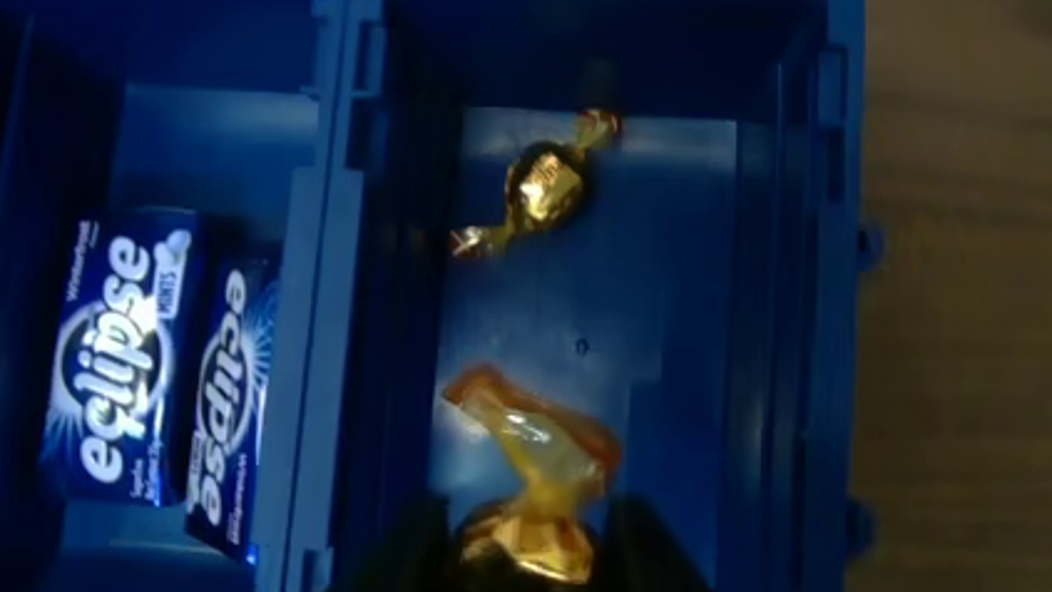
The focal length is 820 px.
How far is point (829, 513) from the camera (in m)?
0.144
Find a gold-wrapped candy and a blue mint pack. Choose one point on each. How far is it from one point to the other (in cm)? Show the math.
Gold-wrapped candy: pixel (550, 172), depth: about 22.5 cm
Blue mint pack: pixel (130, 302), depth: about 21.1 cm
Gap in the image plane: about 11.5 cm
Depth gap = 22.5 - 21.1 = 1.4 cm
Straight-line distance = sqrt(gap in the image plane^2 + depth gap^2) = sqrt(11.5^2 + 1.4^2) = 11.6 cm
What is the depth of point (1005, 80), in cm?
23.7
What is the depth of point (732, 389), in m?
0.221
